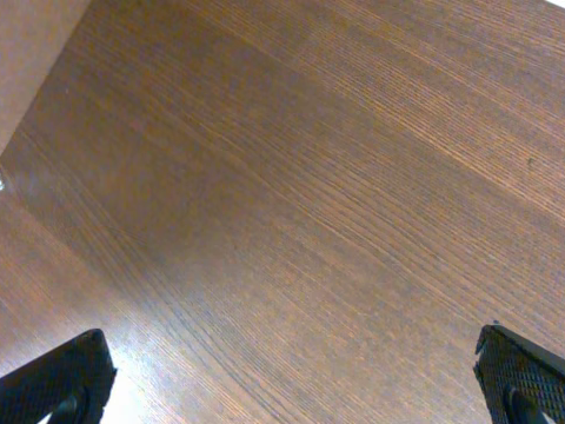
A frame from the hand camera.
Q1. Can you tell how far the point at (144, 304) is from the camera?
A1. 384 mm

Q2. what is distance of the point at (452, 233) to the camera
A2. 309 mm

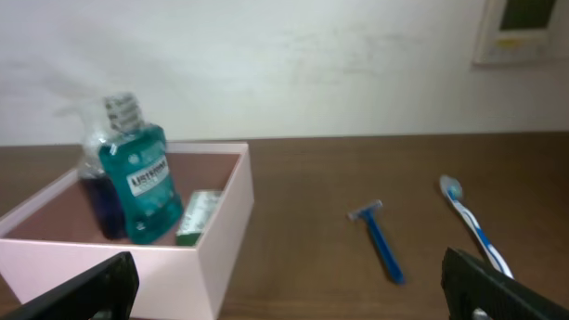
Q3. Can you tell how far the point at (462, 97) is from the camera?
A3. 591 mm

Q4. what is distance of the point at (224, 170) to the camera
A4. 411 mm

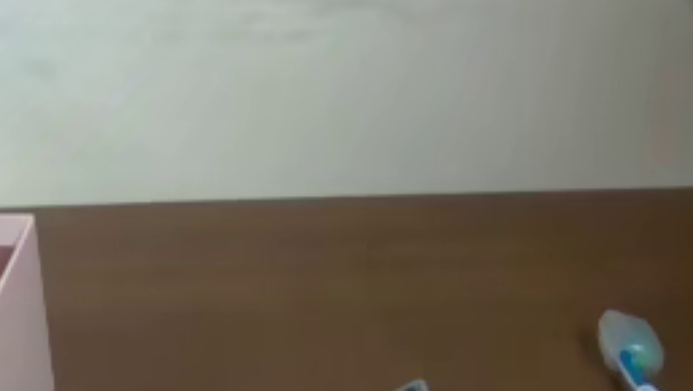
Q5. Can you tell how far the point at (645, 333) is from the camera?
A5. 464 mm

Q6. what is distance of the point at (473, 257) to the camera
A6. 569 mm

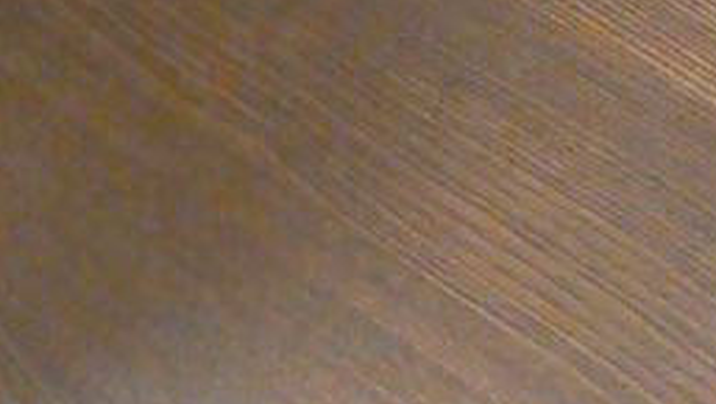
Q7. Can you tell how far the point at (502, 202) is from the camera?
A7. 341 mm

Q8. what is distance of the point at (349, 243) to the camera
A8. 356 mm

